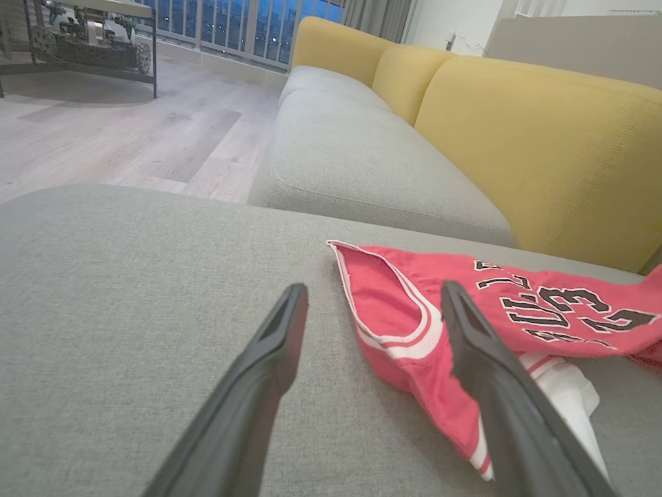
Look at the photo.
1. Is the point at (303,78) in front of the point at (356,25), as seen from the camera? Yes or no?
Yes.
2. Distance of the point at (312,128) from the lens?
84.2 centimeters.
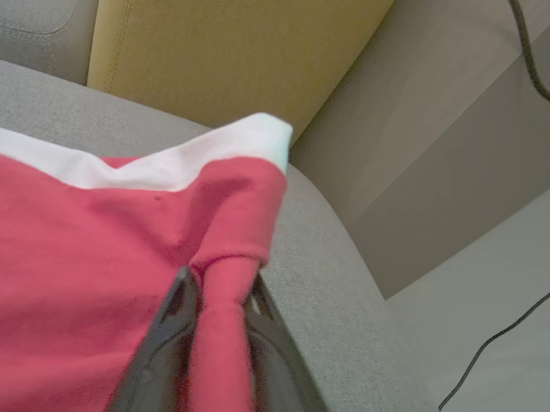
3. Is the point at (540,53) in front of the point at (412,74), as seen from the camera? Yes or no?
Yes.
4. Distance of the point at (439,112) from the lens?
32.8 centimeters.
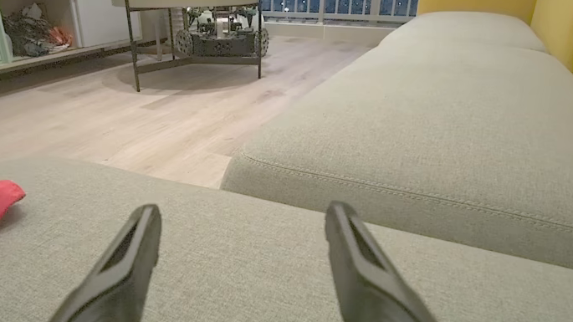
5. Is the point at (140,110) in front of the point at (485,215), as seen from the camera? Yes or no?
No.
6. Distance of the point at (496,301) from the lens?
26.9 centimeters.
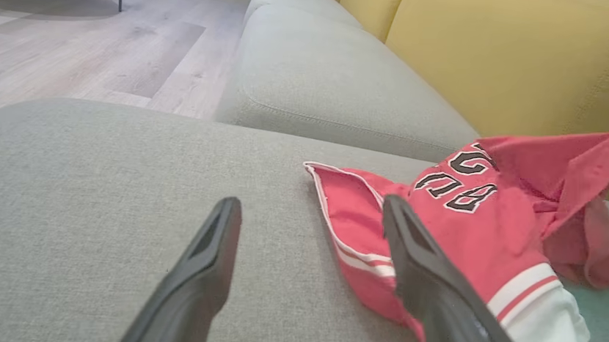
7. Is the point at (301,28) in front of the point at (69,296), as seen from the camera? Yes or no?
No.
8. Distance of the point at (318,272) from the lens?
26.4 centimeters.
